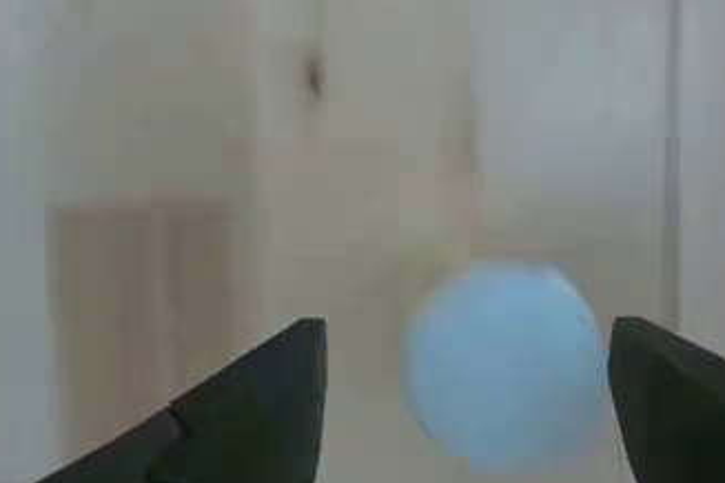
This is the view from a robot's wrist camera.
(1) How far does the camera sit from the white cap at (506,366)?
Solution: Roughly 9.8 cm
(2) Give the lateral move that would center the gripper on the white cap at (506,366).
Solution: 0.4 cm right
